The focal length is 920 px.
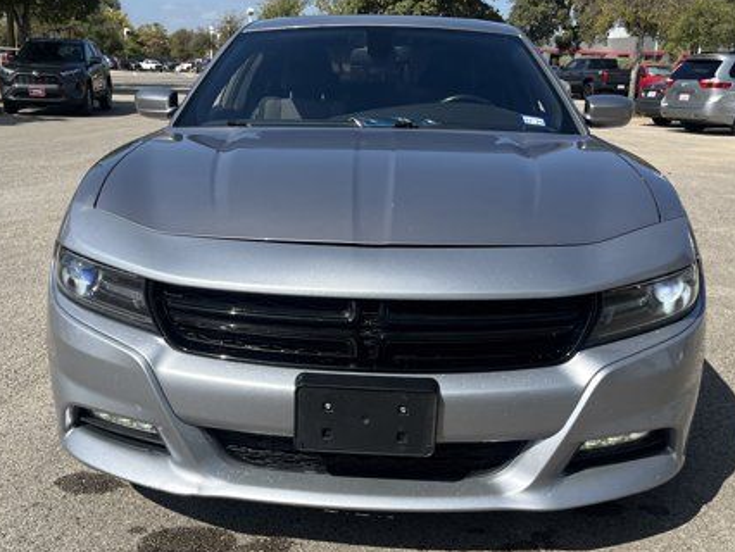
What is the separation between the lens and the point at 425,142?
3296mm

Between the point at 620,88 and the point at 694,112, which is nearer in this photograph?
the point at 694,112

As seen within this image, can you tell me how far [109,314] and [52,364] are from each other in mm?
324

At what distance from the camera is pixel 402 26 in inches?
168

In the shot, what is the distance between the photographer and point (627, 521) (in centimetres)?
296

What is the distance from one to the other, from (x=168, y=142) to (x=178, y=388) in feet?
4.03

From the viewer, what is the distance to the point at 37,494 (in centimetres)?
301

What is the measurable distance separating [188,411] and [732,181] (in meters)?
10.8

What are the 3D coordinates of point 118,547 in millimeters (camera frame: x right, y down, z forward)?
(-745, 812, 2697)

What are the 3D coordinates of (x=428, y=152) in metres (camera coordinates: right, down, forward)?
(0.20, -0.41, 3.10)

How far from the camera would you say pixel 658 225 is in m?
2.72

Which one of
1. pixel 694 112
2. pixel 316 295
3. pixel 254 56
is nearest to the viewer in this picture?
pixel 316 295

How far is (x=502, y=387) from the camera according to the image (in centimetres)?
235

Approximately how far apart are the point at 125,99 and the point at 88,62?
939 cm

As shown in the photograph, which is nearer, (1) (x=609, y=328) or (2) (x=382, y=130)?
(1) (x=609, y=328)

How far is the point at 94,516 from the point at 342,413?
3.51 ft

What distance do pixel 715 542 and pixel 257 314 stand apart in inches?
63.8

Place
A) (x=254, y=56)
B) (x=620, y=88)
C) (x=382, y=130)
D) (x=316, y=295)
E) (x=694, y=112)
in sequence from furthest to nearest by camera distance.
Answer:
1. (x=620, y=88)
2. (x=694, y=112)
3. (x=254, y=56)
4. (x=382, y=130)
5. (x=316, y=295)

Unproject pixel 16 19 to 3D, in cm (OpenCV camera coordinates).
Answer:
(-1516, -1105, 3982)

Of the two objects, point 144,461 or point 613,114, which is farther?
point 613,114

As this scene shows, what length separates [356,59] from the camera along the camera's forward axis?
407 centimetres

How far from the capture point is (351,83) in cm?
398

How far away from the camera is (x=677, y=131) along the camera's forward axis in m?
21.0
